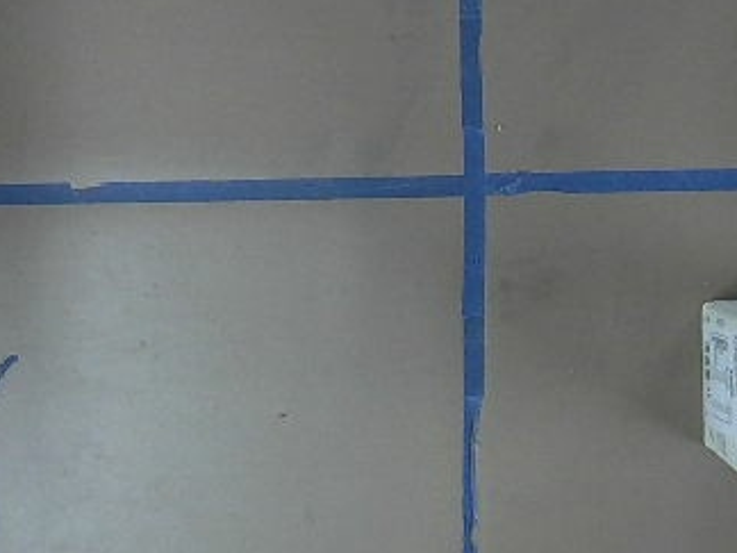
- Checking: how far is the surface at 483,192 from my camera right now? Tell me briefly.
- The camera depth at the surface at 483,192 is 49.8 cm.
- What distance separates the surface at 205,381 from the camera? Use a full sentence.
- Looking through the camera, the surface at 205,381 is about 51.4 cm away.
- Find the distance between the surface at 451,524 and the camera. Use a full sentence.
- Seen from the camera, the surface at 451,524 lies at a depth of 51.8 cm.
- Distance between the surface at 451,524 and the surface at 483,192 please
Use a full sentence.
- Measured in 3D, the distance from the surface at 451,524 to the surface at 483,192 is 16.4 cm.
- Are the camera and the surface at 412,460 more than 75 cm apart? True or false?
- False.
